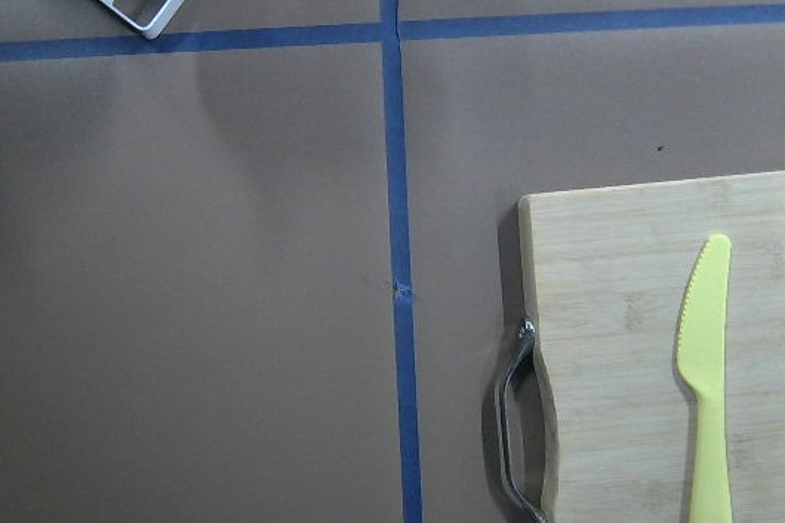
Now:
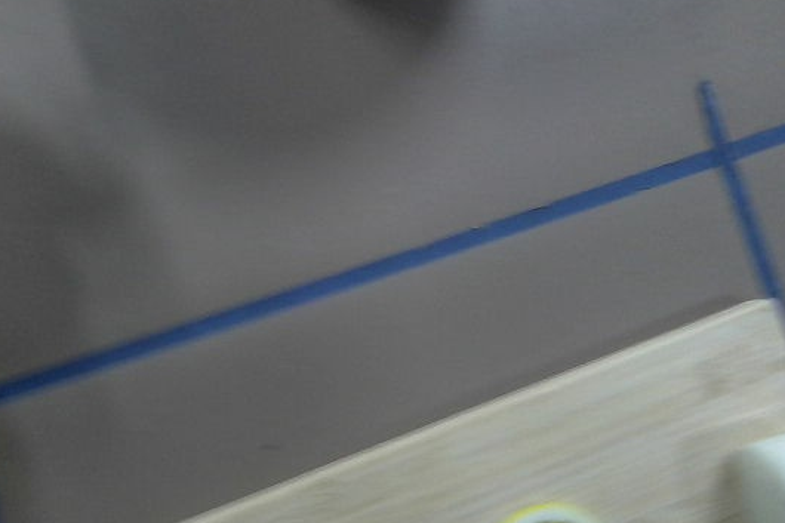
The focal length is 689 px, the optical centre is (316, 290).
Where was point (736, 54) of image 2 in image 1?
out of view
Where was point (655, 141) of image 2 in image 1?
out of view
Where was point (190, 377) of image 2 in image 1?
[606, 58]
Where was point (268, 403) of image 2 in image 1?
[673, 103]
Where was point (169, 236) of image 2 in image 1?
out of view
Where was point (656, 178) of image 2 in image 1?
out of view
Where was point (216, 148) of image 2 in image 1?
out of view
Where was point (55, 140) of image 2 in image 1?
out of view
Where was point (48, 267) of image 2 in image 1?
out of view
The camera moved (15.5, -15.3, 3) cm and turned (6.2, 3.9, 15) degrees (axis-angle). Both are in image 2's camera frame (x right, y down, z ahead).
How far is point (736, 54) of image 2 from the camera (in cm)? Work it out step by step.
In image 1: out of view, so can't triangulate
Depth ≈ 36.8 cm
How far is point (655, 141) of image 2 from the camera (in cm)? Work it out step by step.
In image 1: out of view, so can't triangulate
Depth ≈ 36.2 cm
